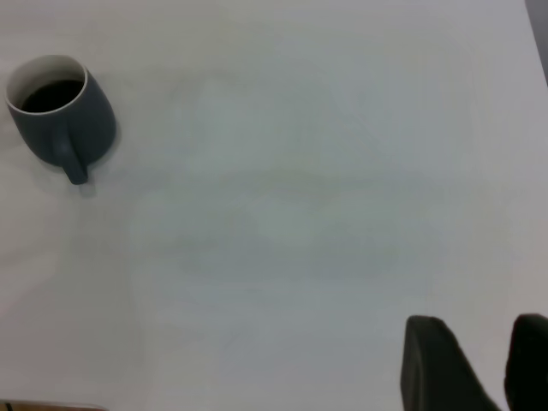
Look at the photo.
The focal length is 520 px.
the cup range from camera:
19.6 inches
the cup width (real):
3.6 inches
